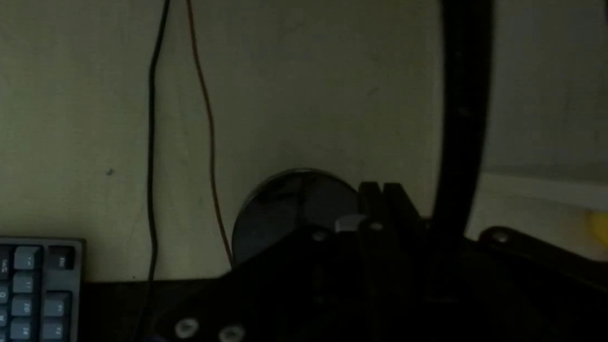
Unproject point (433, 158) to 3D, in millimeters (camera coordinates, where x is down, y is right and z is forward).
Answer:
(-14, 140, 433)

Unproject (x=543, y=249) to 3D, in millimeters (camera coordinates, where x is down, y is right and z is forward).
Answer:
(22, 68, 114)

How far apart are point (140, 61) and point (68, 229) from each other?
162 mm

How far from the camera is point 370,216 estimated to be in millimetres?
136

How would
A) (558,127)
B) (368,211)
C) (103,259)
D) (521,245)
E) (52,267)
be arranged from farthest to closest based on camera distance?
1. (558,127)
2. (103,259)
3. (52,267)
4. (368,211)
5. (521,245)

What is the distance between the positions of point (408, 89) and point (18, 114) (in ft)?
1.190

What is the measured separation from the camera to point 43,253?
338 mm

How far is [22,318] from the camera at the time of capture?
0.332 metres

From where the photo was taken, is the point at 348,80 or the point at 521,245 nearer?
the point at 521,245

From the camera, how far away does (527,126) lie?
0.443 m

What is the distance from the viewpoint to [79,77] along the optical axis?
0.355 metres

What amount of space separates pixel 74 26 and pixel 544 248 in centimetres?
38.6

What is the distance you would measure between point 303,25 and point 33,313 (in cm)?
34.1

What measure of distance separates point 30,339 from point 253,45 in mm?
314

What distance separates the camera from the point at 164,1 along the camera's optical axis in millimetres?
365

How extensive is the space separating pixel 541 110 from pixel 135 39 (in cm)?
42.6

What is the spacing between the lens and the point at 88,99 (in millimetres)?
358

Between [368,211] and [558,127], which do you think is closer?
[368,211]

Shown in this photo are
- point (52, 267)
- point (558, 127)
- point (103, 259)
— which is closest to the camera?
point (52, 267)

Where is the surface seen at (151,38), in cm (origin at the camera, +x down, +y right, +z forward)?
(-12.0, -13.8, 36.5)

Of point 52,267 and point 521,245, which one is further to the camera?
point 52,267

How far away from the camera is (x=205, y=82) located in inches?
14.89

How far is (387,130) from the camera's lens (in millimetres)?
422
